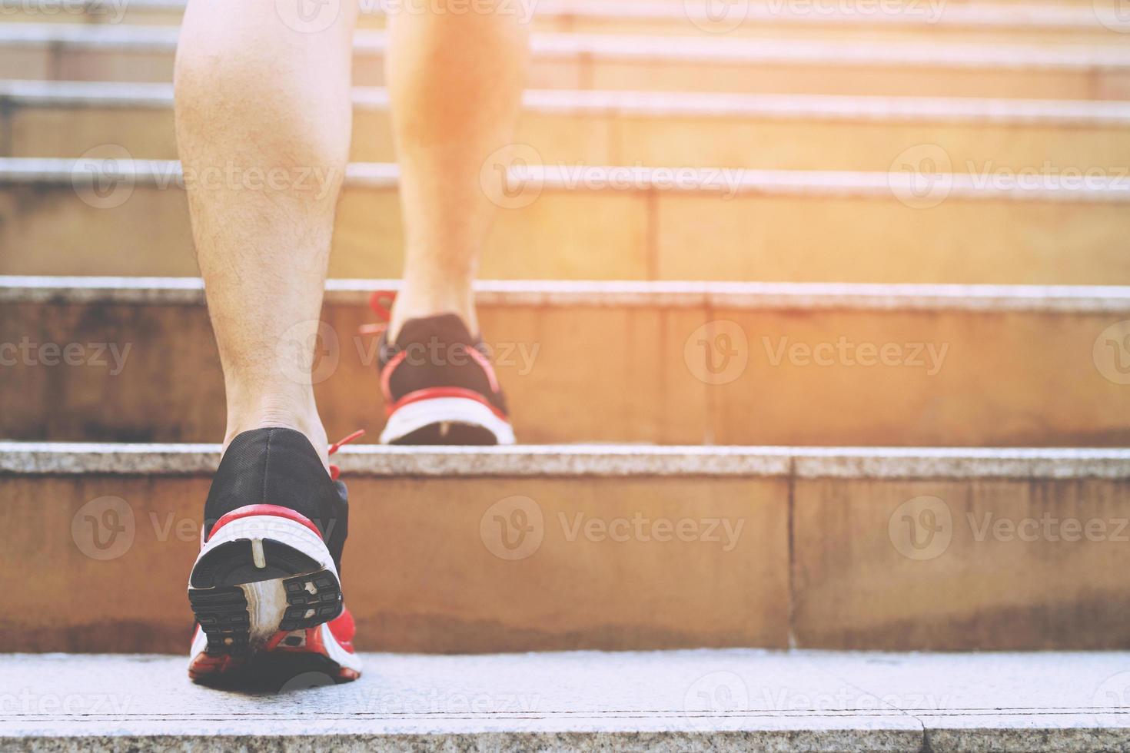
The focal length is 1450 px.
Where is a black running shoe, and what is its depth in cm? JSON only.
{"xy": [273, 563], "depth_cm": 80.0}
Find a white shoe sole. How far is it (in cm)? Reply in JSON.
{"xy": [445, 416], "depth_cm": 109.1}
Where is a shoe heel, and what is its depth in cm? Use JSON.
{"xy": [261, 582], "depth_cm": 80.4}
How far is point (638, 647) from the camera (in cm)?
105.5
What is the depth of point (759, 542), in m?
1.07
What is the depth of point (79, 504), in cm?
104.3
